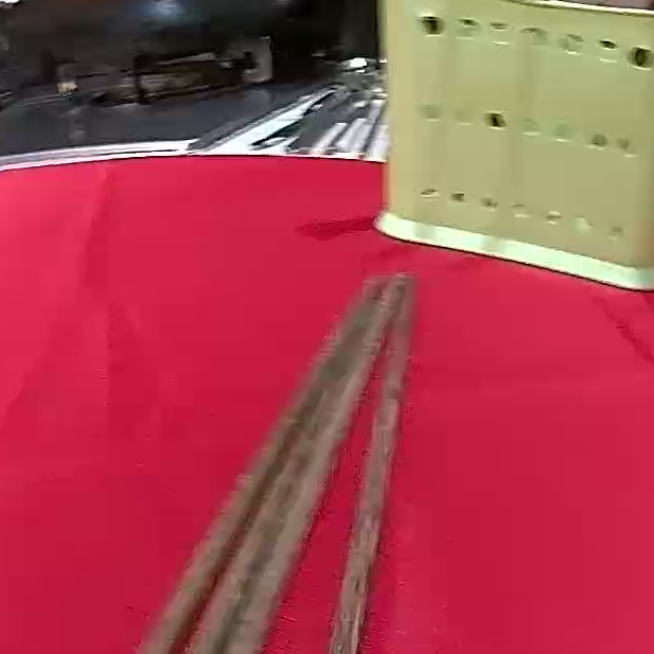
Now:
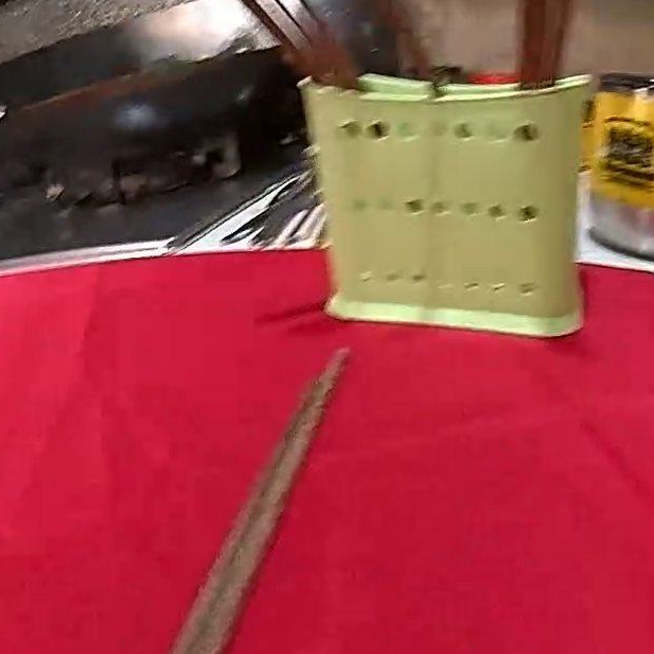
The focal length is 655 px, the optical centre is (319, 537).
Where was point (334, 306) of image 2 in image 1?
[387, 225]
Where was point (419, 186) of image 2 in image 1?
[502, 97]
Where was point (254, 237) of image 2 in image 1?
[288, 145]
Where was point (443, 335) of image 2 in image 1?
[514, 271]
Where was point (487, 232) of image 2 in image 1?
[574, 160]
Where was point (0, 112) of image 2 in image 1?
out of view
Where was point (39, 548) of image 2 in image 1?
[16, 492]
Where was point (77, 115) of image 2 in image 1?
[100, 4]
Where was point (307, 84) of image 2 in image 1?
out of view
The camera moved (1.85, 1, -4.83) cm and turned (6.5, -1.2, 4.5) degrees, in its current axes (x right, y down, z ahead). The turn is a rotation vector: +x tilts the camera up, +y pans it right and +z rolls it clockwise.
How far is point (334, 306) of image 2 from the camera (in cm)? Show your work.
Match in image 1: (387, 225)
Lens distortion: too large to triangulate
Estimated depth ≈ 35.4 cm
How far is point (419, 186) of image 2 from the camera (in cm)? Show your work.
Match in image 1: (502, 97)
Lens distortion: too large to triangulate
Estimated depth ≈ 28.5 cm
